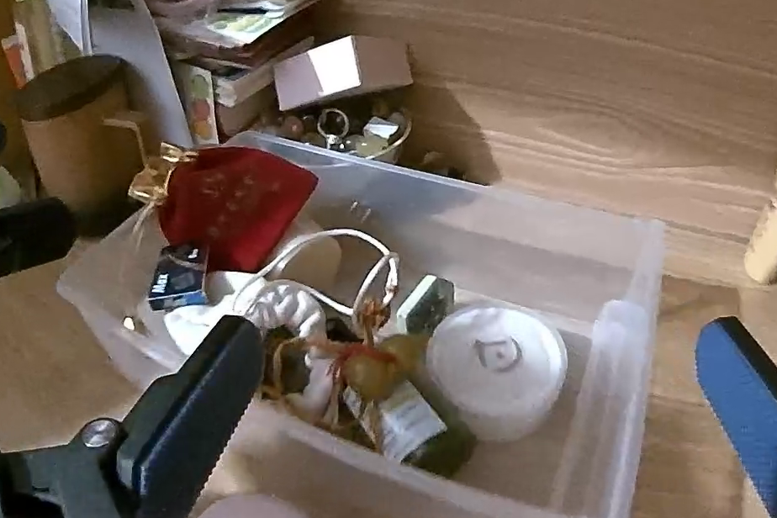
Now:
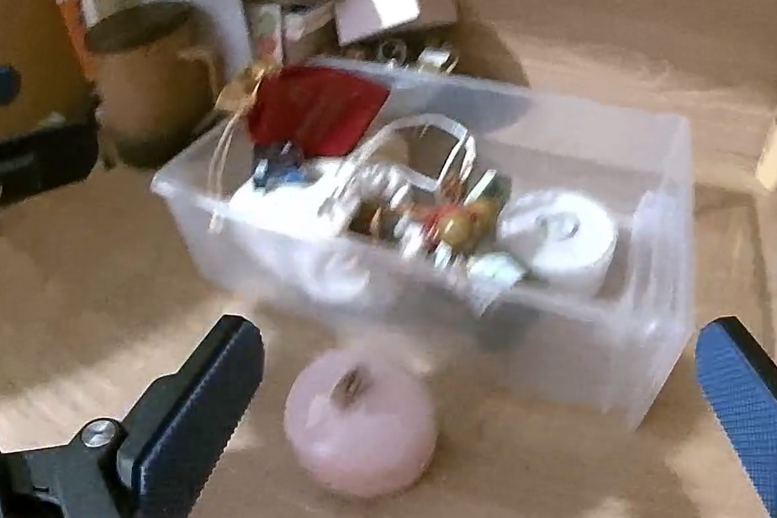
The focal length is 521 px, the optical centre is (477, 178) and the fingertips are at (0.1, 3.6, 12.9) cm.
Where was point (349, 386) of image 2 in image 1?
out of view
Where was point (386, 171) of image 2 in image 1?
[294, 295]
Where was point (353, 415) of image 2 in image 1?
out of view
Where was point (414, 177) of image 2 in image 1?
[325, 303]
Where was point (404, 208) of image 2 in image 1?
[311, 341]
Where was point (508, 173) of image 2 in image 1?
[450, 275]
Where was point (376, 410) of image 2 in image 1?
out of view
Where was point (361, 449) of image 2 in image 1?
out of view
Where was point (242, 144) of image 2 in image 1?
[153, 241]
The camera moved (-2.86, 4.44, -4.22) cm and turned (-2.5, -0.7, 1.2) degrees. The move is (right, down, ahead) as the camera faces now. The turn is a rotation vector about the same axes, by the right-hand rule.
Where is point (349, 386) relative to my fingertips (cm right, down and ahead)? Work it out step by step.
In image 1: out of view, so can't triangulate
Estimated depth: about 17.5 cm
Right of the camera: about -4.7 cm
Down from the camera: about 7.6 cm
From the fingertips = (right, down, depth) - fingertips = (-4.7, 7.6, 17.5) - (0.1, 3.6, 12.9) = (-4.8, 4.0, 4.6) cm
Between the fingers? no
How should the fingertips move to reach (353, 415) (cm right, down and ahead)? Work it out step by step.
In image 1: out of view, so can't triangulate
Estimated depth: about 17.3 cm
Right of the camera: about -4.6 cm
Down from the camera: about 8.7 cm
From the fingertips = (right, down, depth) - fingertips = (-4.6, 8.7, 17.3) - (0.1, 3.6, 12.9) = (-4.7, 5.1, 4.4) cm
Between the fingers? no
